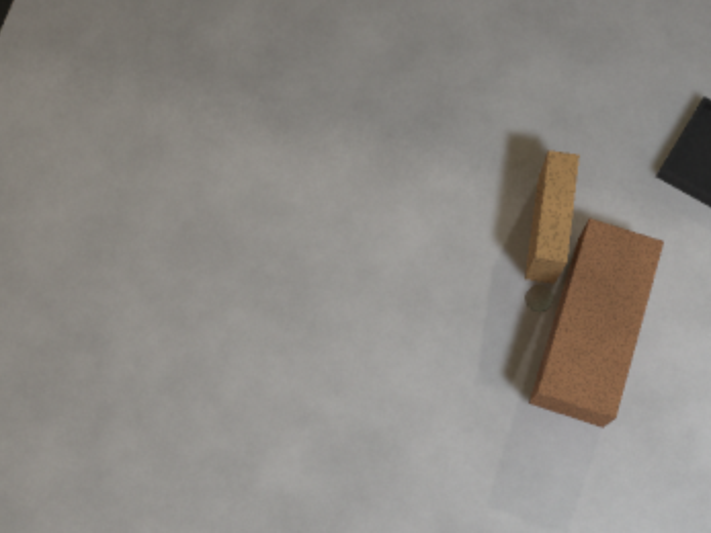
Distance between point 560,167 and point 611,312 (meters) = 0.116
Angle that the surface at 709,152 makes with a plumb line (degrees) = 90
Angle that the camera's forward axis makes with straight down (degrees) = 19
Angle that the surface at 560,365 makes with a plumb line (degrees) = 89
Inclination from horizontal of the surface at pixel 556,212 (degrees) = 0
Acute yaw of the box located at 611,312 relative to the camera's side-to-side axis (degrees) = 71
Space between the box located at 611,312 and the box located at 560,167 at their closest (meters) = 0.007
